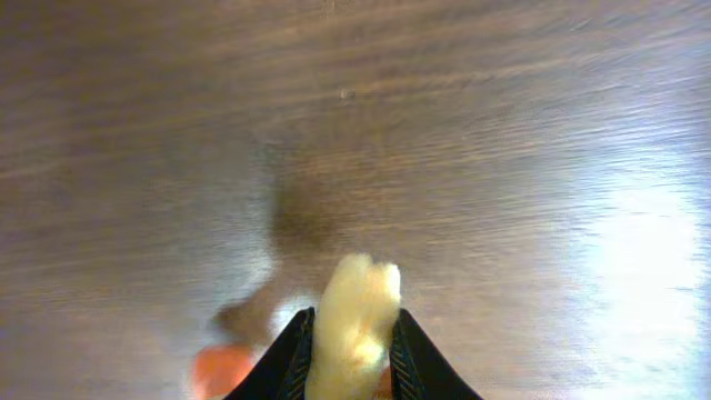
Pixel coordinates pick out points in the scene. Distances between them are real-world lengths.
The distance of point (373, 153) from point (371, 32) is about four centimetres.
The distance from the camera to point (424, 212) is thirteen centimetres.
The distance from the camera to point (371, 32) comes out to eleven centimetres.
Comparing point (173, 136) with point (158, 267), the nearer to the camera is point (173, 136).
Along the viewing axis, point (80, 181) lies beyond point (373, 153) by two centimetres.
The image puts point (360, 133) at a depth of twelve centimetres.
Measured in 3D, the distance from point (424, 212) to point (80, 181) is fourteen centimetres.
